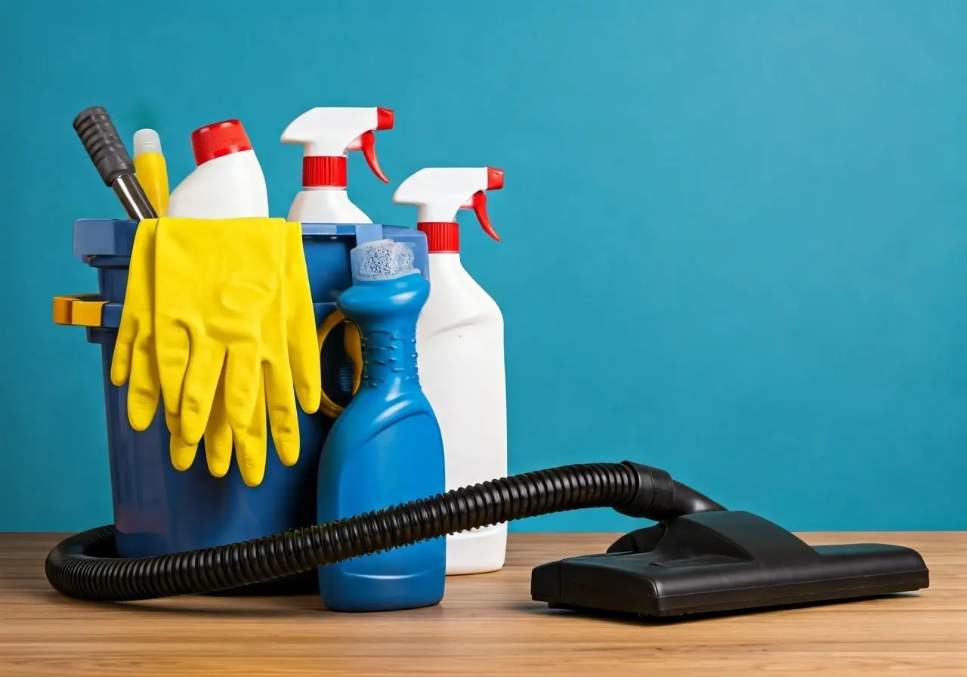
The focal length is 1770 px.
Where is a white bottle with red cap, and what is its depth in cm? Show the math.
Pixel: (462, 350)
Opposite edges: (445, 168), (483, 570)
Size in the image = √((483 − 445)² + (570 − 168)²) = 404 px
Actual size ≈ 31.8 cm
Distance from the camera = focal length × actual size ÷ size in the image = 1770 × 31.8 ÷ 404 = 139.3 cm
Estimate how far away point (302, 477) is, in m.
1.298
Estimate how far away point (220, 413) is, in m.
1.227
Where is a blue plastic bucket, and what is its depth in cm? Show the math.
Pixel: (193, 489)
Opposite edges: (158, 553), (303, 225)
Size in the image = √((303 − 158)² + (553 − 225)²) = 359 px
Actual size ≈ 26.2 cm
Distance from the camera = focal length × actual size ÷ size in the image = 1770 × 26.2 ÷ 359 = 129.2 cm
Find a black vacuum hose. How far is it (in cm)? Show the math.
Pixel: (365, 534)
Opposite edges: (50, 582), (718, 505)
Size in the image = √((718 − 50)² + (582 − 505)²) = 672 px
Actual size ≈ 46.0 cm
Distance from the camera = focal length × actual size ÷ size in the image = 1770 × 46.0 ÷ 672 = 121.2 cm
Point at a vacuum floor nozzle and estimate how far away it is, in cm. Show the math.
Pixel: (722, 569)
Opposite edges: (531, 577), (925, 566)
Size in the image = √((925 − 531)² + (577 − 566)²) = 394 px
Actual size ≈ 27.3 cm
Distance from the camera = focal length × actual size ÷ size in the image = 1770 × 27.3 ÷ 394 = 122.6 cm
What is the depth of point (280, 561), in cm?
119.5
